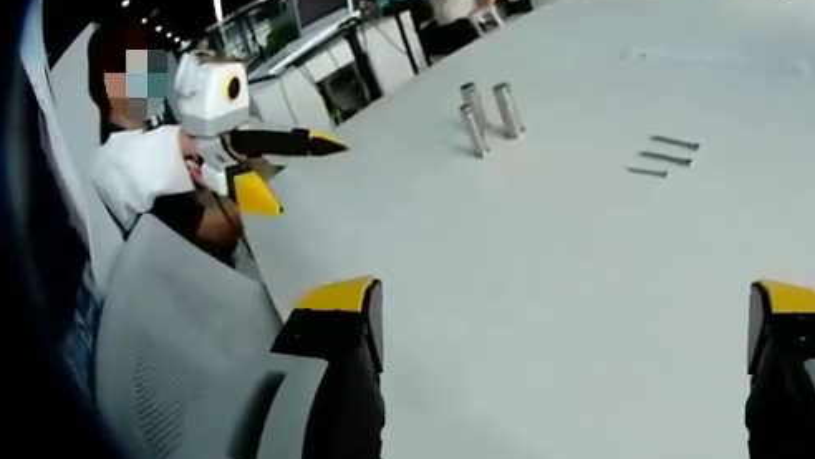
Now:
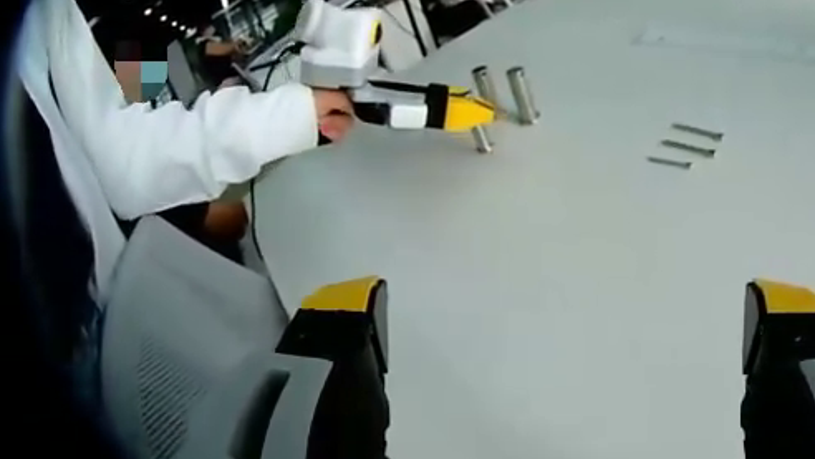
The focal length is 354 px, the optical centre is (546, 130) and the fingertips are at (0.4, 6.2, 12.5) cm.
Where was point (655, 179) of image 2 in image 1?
[637, 188]
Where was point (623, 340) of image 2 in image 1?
[606, 340]
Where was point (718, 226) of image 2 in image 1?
[695, 230]
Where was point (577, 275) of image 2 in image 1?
[560, 278]
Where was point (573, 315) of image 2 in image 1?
[557, 316]
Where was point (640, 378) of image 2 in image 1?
[625, 377]
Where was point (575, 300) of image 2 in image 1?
[559, 301]
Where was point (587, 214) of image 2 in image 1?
[570, 220]
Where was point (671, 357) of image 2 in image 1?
[656, 357]
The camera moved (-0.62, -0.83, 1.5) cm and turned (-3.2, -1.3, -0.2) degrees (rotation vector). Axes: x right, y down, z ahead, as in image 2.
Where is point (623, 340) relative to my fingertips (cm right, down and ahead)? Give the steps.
In image 1: (606, 340)
Lens distortion: too large to triangulate
Estimated depth ≈ 17.6 cm
Right of the camera ≈ 4.5 cm
Down from the camera ≈ 12.2 cm
From the fingertips = (right, down, depth) - fingertips = (4.5, 12.2, 17.6) - (0.4, 6.2, 12.5) = (4.1, 6.0, 5.1) cm
Is that point where the fingertips would close? no
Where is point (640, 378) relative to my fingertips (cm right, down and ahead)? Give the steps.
In image 1: (625, 377)
Lens distortion: too large to triangulate
Estimated depth ≈ 15.3 cm
Right of the camera ≈ 5.1 cm
Down from the camera ≈ 13.5 cm
From the fingertips = (right, down, depth) - fingertips = (5.1, 13.5, 15.3) - (0.4, 6.2, 12.5) = (4.7, 7.3, 2.8) cm
Is that point where the fingertips would close? no
